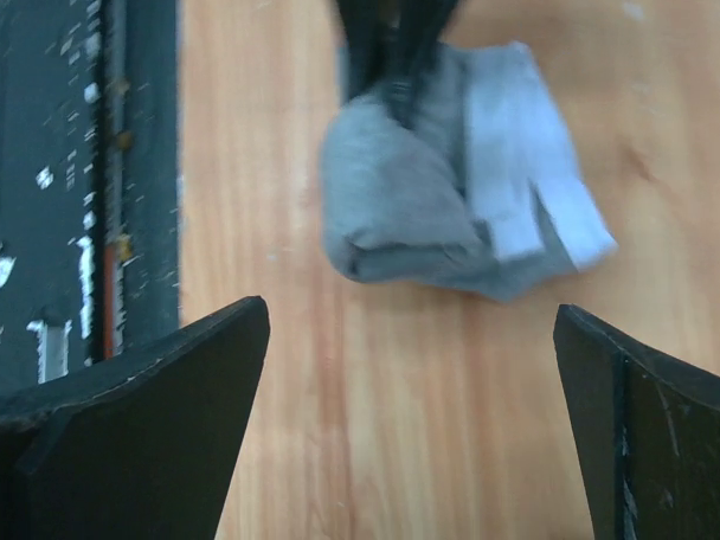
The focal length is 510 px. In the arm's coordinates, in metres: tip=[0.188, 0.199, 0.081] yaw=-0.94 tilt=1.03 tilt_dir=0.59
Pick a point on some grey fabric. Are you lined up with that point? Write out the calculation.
Grey fabric: pixel (404, 232)
Going straight down, the gripper lands at: (406, 320)
Offset right in the image ≈ -0.001 m
Offset up in the image ≈ 0.026 m
Image right, in the arm's axes = (cos(yaw), sin(yaw)) = (cos(-0.94), sin(-0.94)) = (0.590, -0.808)
Image up, in the arm's axes = (-sin(yaw), cos(yaw)) = (0.808, 0.590)
Move = offset right × image right + offset up × image up = -0.001 × (0.590, -0.808) + 0.026 × (0.808, 0.590) = (0.020, 0.016) m
Goal = tip + move = (0.188, 0.199) + (0.020, 0.016) = (0.208, 0.215) m
Length of the move = √(0.020² + 0.016²) = 0.026 m
Lined up (within 0.02 m)? 0.026 ≥ 0.02, so no
